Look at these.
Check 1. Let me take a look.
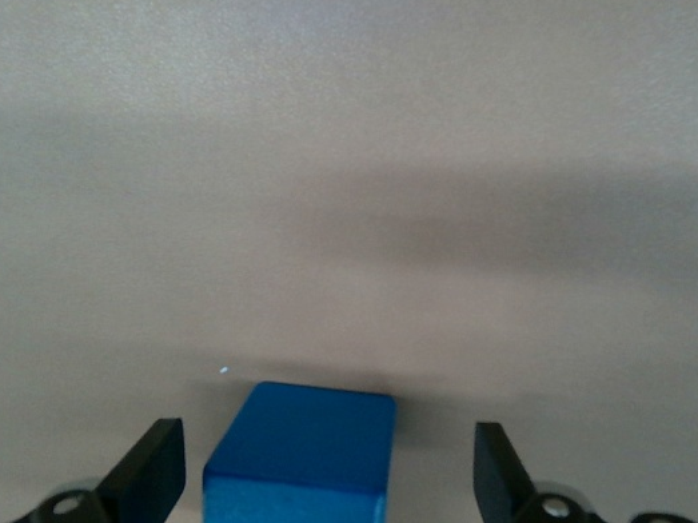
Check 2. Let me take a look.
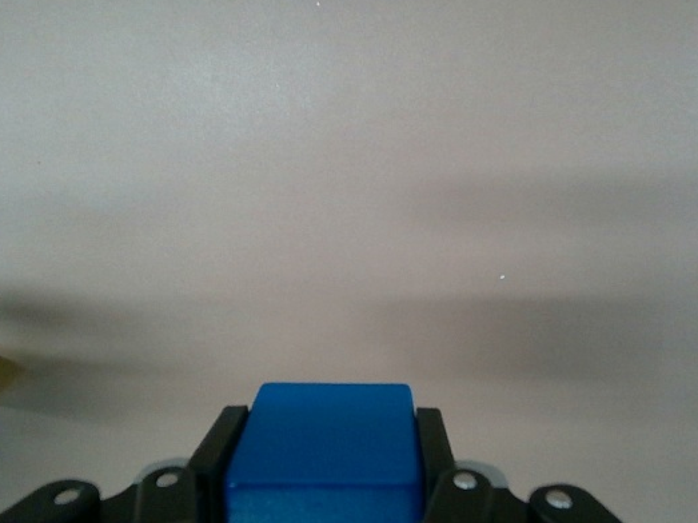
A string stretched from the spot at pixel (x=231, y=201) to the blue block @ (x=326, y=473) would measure 265 mm.
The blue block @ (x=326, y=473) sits 123 mm from the camera.
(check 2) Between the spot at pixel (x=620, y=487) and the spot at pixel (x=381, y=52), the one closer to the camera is the spot at pixel (x=381, y=52).
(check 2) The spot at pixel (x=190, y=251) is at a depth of 374 mm.
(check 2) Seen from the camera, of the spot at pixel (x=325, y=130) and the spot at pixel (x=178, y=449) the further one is the spot at pixel (x=178, y=449).
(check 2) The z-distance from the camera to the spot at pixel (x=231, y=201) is 360 mm.
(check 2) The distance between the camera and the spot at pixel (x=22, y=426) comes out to 436 mm.
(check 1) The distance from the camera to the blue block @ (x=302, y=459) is 141 mm.
